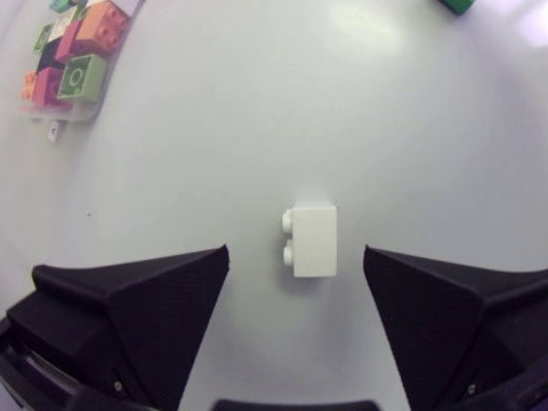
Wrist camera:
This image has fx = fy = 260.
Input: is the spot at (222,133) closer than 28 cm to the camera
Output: yes
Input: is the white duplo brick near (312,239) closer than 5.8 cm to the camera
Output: no
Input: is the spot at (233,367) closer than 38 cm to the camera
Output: yes
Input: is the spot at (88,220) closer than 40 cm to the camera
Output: yes
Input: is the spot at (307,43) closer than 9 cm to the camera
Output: no
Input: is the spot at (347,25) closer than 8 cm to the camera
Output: no
